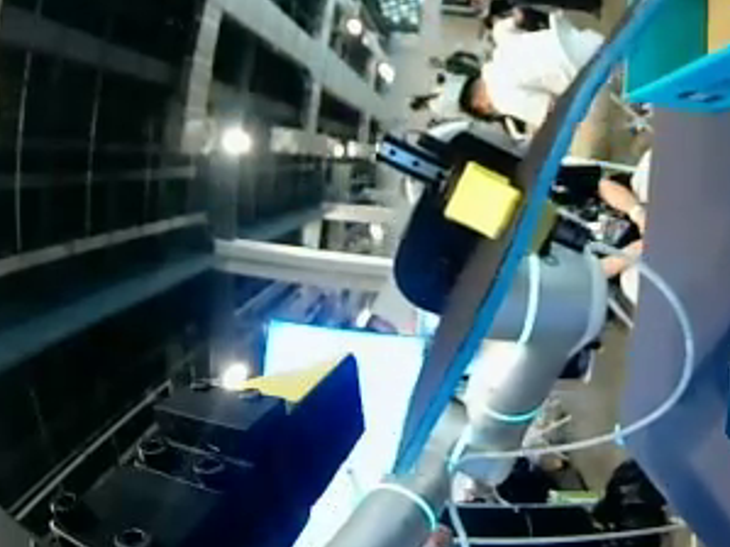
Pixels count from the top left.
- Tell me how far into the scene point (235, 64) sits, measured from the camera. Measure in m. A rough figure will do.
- 6.5 metres
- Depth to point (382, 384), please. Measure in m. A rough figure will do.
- 2.0 metres
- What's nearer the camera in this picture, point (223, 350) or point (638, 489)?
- Point (638, 489)
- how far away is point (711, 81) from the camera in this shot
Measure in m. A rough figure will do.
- 0.4 metres
